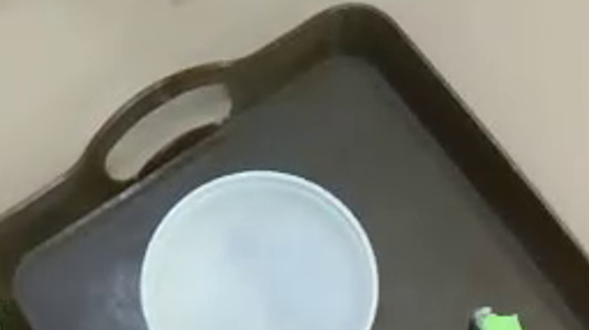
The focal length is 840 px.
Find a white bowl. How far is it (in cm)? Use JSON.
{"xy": [262, 266], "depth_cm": 41.1}
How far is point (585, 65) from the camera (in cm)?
49.4
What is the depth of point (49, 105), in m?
0.498
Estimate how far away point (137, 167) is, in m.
0.480
